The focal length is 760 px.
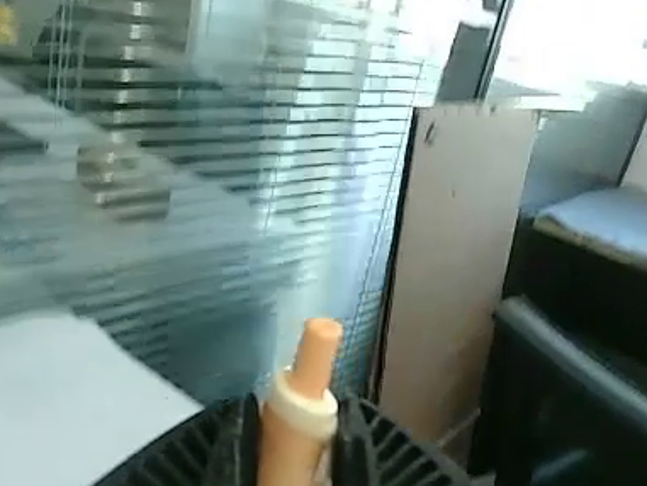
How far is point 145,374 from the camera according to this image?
740 millimetres

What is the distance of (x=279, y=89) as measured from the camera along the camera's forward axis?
96.8cm

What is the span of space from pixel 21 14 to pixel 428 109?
0.614 meters

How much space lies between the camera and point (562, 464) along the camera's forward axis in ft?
2.059

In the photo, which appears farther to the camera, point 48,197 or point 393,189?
point 393,189

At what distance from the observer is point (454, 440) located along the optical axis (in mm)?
1486

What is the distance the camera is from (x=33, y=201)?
0.774 meters

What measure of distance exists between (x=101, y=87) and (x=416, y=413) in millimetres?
807

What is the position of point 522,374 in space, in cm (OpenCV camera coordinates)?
(16.0, 10.6, 61.3)

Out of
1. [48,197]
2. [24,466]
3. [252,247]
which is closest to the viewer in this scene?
[24,466]

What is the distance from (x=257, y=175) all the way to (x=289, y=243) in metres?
0.139

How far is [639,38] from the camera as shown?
167.7 centimetres

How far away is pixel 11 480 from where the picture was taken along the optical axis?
57.7 cm

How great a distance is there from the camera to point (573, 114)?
5.077 ft

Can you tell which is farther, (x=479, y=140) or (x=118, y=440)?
(x=479, y=140)

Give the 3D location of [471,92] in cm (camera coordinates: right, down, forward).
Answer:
(24.3, -24.6, 127.7)

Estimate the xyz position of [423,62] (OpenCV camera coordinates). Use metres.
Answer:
(0.149, -0.268, 1.159)

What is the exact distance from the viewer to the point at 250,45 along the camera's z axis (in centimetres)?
90.3

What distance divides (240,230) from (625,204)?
3.605 ft

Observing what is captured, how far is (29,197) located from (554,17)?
976 millimetres

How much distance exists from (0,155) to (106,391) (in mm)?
243

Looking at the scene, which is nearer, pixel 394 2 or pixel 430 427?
pixel 394 2

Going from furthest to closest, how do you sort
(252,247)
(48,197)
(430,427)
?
(430,427) > (252,247) > (48,197)
